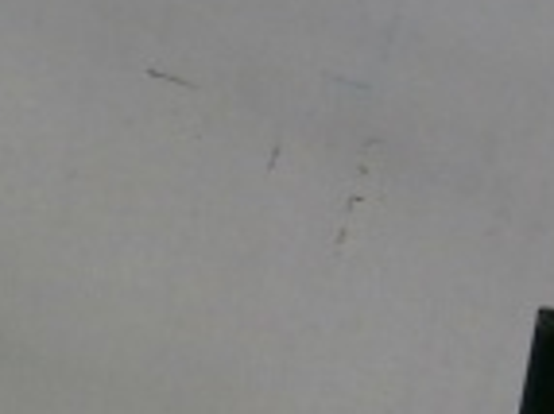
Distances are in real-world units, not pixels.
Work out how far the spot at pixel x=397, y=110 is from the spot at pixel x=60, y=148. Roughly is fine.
10 cm

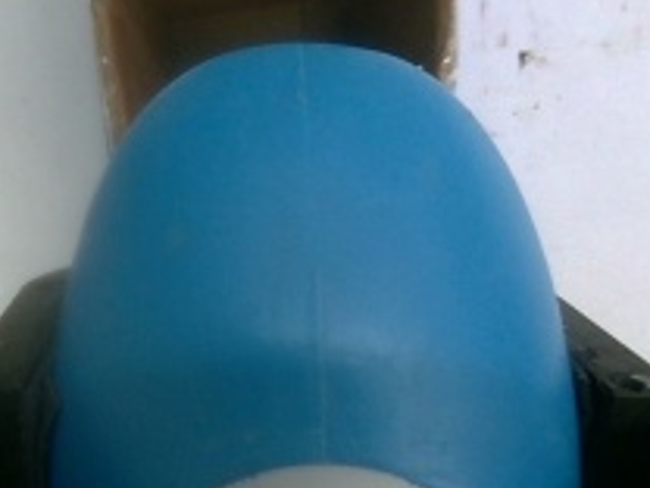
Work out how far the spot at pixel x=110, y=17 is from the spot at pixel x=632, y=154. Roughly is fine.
29 cm

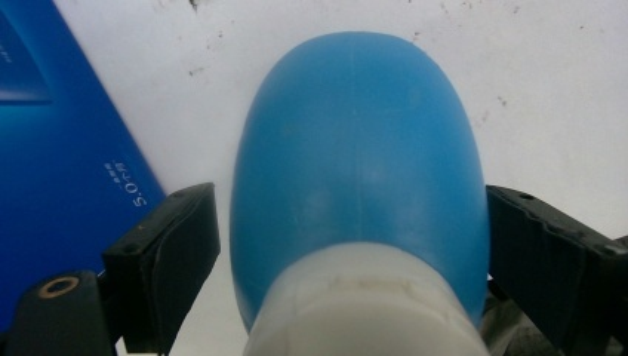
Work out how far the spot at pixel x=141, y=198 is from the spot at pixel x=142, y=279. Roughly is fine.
17 cm

